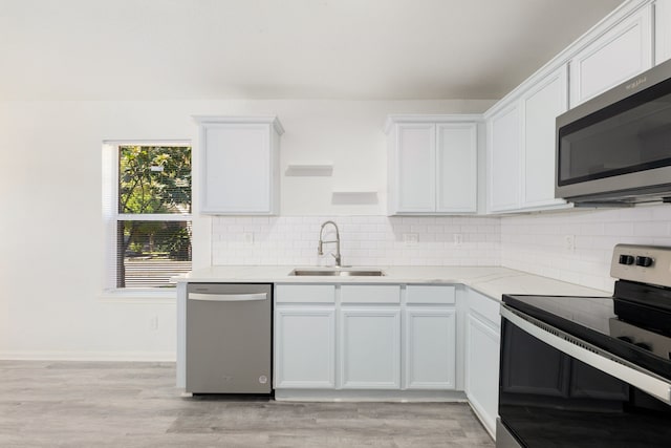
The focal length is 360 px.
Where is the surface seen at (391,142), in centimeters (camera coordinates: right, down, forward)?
(49, -71, 313)

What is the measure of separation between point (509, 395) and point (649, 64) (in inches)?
56.5

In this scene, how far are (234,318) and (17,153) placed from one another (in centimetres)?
282

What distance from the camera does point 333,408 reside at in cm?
254

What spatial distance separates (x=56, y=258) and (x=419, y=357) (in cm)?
347

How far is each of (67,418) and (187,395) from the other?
74 centimetres

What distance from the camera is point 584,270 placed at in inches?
86.4

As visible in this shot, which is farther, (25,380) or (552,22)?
(25,380)

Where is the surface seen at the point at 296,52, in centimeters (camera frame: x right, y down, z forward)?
(-28, -121, 254)

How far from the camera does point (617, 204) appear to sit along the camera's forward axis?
68.7 inches

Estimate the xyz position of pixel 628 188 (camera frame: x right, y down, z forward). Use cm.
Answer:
(104, -13, 127)

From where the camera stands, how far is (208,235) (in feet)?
11.3

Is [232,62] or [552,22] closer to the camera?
[552,22]

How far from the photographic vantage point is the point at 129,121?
11.3ft

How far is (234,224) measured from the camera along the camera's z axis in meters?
3.36

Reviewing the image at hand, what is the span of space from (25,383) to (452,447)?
330cm

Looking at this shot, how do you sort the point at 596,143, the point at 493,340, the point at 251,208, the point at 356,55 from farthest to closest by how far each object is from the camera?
the point at 251,208
the point at 356,55
the point at 493,340
the point at 596,143

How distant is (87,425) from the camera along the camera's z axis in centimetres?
233

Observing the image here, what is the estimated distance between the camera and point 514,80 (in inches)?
117

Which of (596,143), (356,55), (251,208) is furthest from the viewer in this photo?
(251,208)

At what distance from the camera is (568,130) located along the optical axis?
5.47ft

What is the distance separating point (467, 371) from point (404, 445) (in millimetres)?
714

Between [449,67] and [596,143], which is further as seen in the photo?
[449,67]
